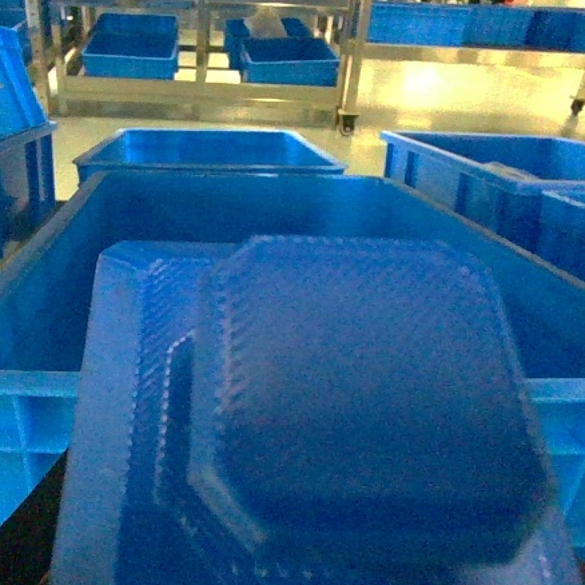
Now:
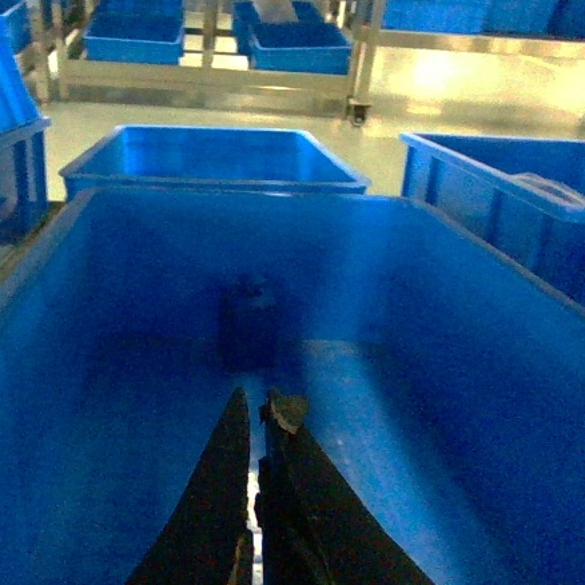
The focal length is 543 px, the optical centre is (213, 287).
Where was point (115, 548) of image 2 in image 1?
hidden
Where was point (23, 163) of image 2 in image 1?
[34, 163]
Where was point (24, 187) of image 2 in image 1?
[35, 185]
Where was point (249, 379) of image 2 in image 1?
hidden
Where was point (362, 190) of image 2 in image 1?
[340, 171]
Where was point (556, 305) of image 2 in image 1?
[489, 242]
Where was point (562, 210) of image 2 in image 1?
[515, 185]
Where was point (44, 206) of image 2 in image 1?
[53, 204]
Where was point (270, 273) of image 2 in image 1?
hidden
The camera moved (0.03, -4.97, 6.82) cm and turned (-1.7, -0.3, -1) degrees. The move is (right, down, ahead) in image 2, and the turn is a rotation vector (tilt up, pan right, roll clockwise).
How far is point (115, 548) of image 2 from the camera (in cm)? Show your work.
Same point in image 1: hidden, so can't triangulate
Depth: about 33.9 cm
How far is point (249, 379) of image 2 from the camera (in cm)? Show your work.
Same point in image 1: hidden, so can't triangulate
Depth: about 50.2 cm
